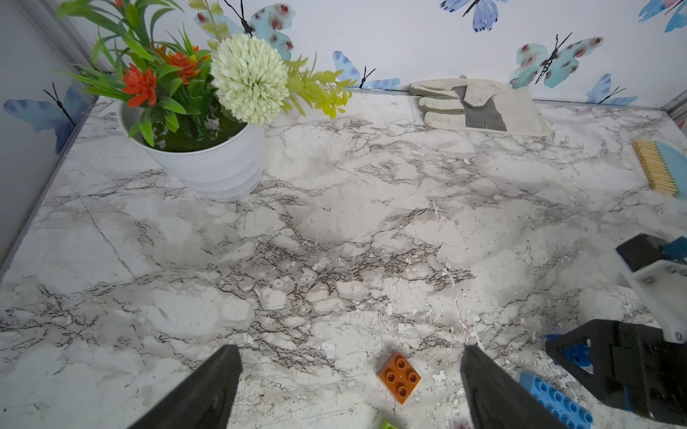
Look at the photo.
1. What distance is point (169, 341) from the camera at?
a. 43.1 cm
b. 25.2 cm
b. 25.2 cm
2. Distance of point (139, 378) from the lens?
a. 23.7 cm
b. 10.9 cm
c. 51.4 cm
d. 111.3 cm
a. 23.7 cm
3. Find the distance between point (230, 22) and the camera.
a. 36.7 cm
b. 74.0 cm
a. 36.7 cm
